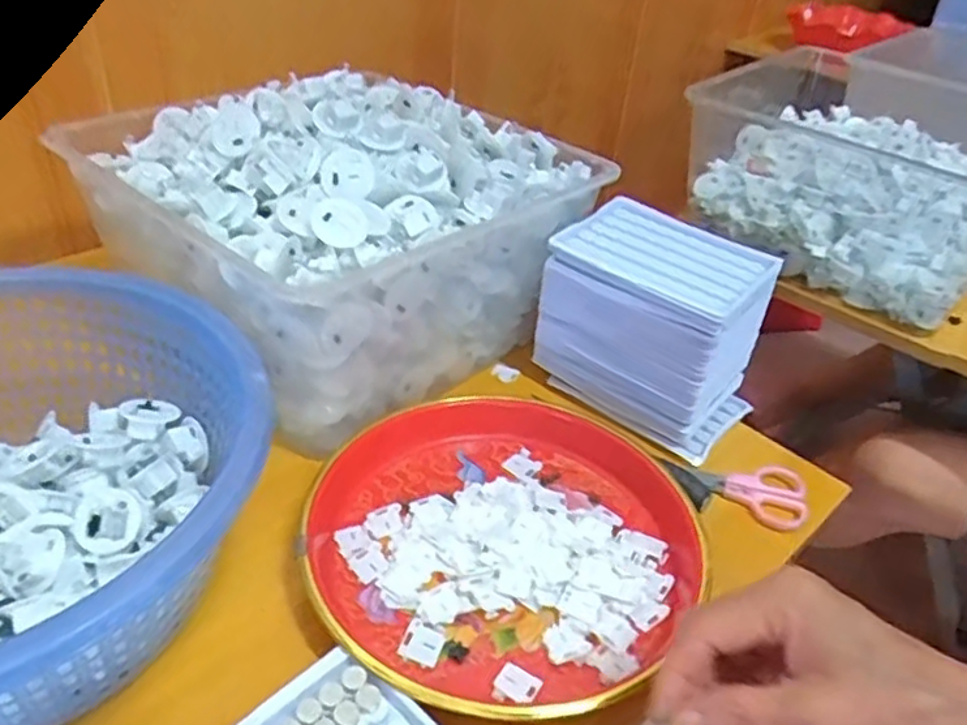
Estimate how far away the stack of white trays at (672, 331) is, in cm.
54.5
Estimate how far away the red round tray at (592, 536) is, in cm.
43.5
